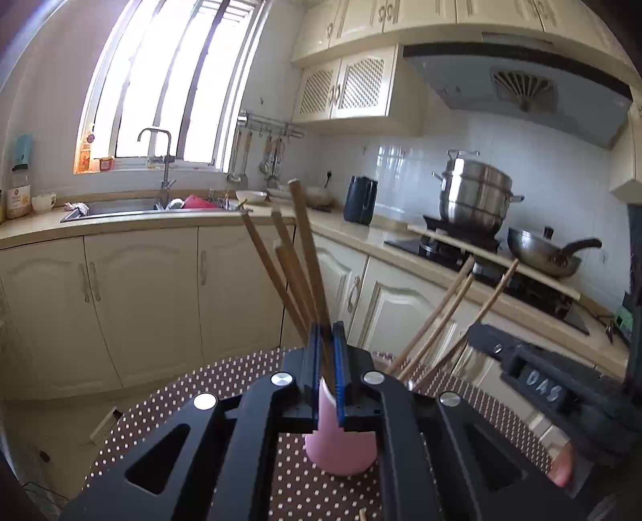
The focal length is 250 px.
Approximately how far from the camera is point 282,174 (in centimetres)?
157.7

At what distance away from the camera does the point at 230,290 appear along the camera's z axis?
979mm

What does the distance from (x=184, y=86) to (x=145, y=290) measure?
1.20 metres

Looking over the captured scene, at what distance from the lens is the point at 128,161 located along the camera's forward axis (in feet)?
3.08

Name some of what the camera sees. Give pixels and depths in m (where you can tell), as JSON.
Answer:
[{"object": "sink", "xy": [120, 208]}, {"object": "brown dotted tablecloth", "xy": [200, 384], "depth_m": 0.269}, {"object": "pink cup", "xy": [341, 453], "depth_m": 0.174}]

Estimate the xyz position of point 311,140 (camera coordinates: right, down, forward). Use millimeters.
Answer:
(-81, -918, 1615)

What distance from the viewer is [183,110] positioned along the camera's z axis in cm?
105.6

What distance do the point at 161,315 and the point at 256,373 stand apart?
703 mm

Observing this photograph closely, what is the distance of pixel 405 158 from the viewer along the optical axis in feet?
4.21

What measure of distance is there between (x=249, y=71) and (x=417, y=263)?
4.866 feet

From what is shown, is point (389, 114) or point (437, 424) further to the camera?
point (389, 114)

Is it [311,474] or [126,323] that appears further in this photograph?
[126,323]

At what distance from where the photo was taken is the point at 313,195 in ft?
5.03

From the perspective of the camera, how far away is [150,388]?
2.644 feet

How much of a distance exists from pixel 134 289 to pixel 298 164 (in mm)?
1336

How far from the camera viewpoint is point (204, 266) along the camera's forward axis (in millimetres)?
861

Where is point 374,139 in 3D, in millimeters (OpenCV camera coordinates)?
(326, -820, 1404)

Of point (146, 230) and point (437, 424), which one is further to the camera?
point (146, 230)
